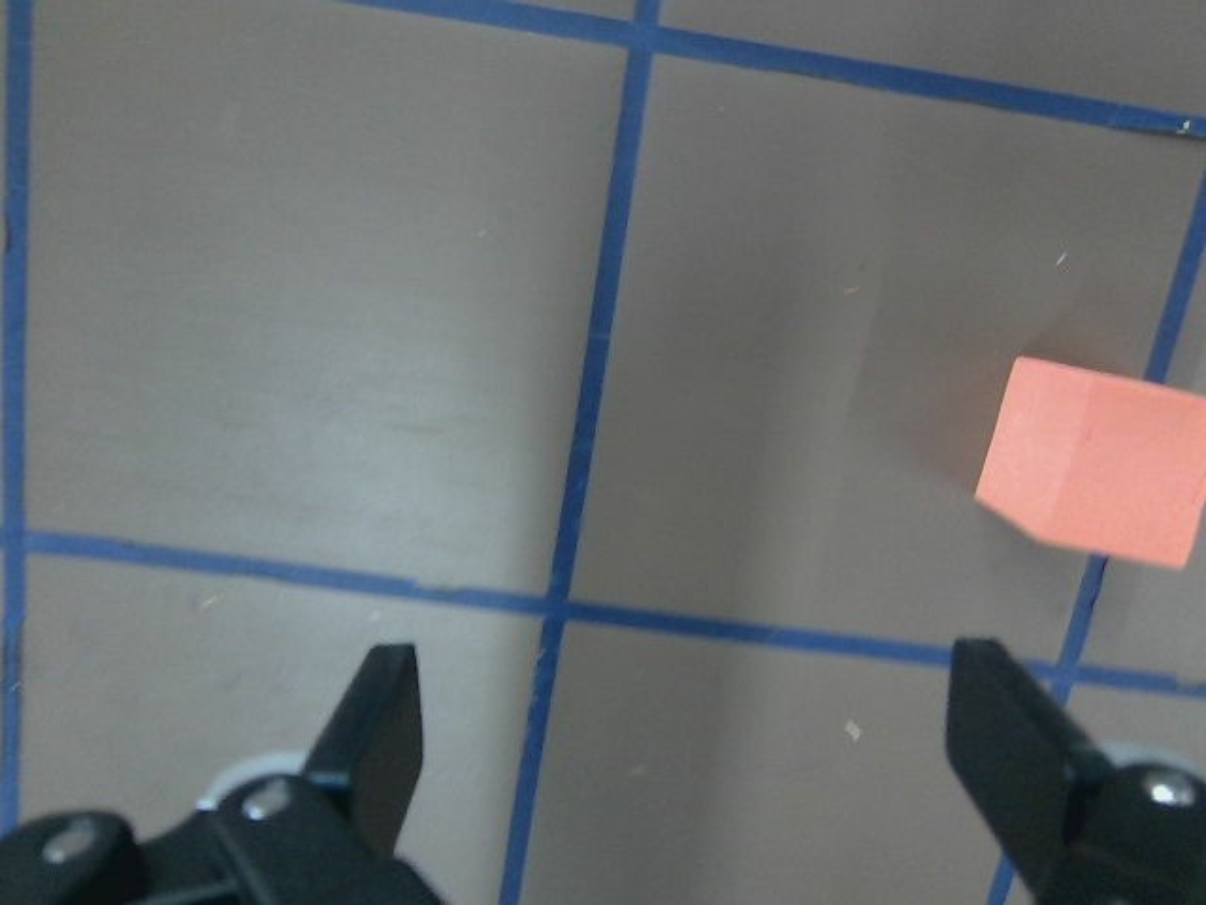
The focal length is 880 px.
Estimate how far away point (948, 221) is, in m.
0.36
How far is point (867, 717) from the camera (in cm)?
41.2
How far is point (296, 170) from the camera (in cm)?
35.1
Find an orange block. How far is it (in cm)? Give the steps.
Pixel: (1095, 466)
Edge pixels: (1080, 549), (1115, 376)
Apparent size = sqrt((1115 - 1080)^2 + (549 - 376)^2) = 177 px
Actual size: about 6.6 cm
Depth = focal length * actual size / apparent size = 880 * 6.6 / 177 = 32.8 cm
